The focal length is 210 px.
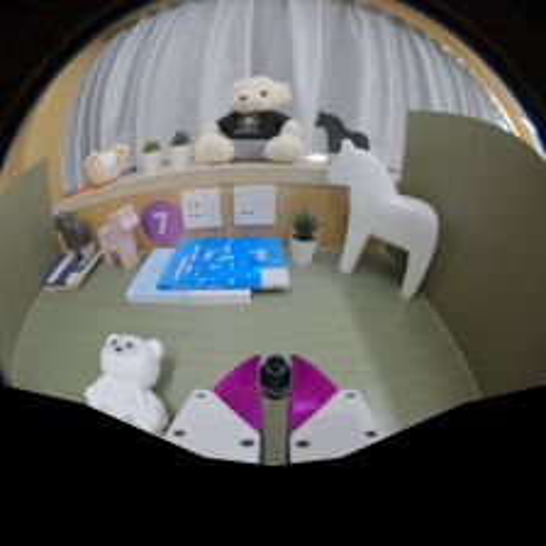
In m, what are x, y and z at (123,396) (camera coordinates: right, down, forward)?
(-0.165, 0.136, 0.156)

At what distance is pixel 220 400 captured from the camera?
8.9 cm

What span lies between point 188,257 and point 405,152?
0.545 meters

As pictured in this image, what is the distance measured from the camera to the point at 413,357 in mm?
256

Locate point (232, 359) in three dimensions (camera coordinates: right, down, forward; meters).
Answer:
(-0.054, 0.116, 0.264)

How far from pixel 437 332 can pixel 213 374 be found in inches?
14.87

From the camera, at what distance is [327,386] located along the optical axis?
0.338 ft

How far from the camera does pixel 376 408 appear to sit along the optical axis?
0.653ft

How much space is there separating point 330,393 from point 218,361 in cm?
20.1

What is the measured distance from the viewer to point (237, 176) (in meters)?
0.404

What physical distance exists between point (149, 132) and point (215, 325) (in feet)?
2.856

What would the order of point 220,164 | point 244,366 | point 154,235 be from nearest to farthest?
point 244,366 → point 220,164 → point 154,235

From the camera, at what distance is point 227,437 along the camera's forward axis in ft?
0.210

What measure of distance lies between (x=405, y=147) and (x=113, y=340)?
0.650 m

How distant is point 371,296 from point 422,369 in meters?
0.177

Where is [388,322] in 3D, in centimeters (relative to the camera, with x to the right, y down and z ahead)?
(19.6, 8.6, 31.8)

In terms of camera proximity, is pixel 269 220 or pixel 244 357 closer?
pixel 244 357

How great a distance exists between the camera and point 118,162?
1.363 feet

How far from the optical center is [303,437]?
0.065 m

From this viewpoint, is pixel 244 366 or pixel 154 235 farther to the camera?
pixel 154 235

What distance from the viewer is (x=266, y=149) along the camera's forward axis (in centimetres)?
41.1

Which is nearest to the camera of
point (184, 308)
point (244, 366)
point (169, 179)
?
point (244, 366)

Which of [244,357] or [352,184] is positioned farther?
[352,184]
